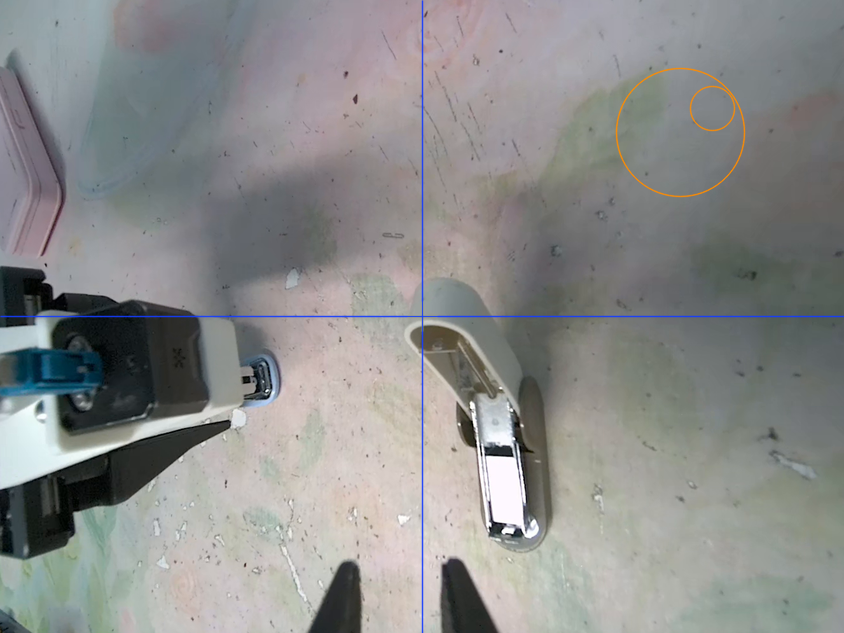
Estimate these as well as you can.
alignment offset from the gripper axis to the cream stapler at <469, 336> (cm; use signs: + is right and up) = 2, 3
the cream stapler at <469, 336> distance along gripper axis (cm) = 5
